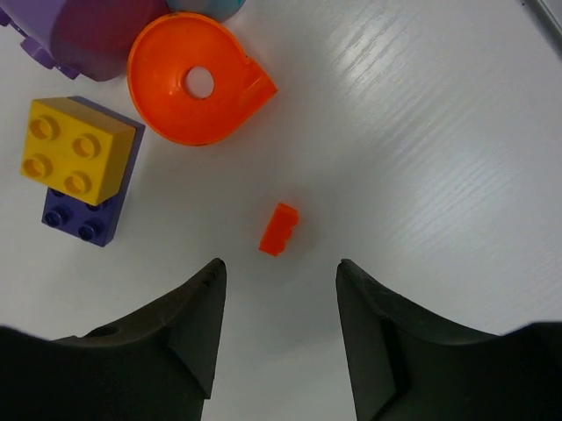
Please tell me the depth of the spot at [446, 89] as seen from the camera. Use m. 0.141
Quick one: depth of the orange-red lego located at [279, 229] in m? 0.163
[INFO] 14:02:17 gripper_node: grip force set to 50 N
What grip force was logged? 50 N
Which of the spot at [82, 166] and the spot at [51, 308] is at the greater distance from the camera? spot at [51, 308]
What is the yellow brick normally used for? building toy structures
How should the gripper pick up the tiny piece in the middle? pinch it gently by its long sides
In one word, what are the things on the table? toys
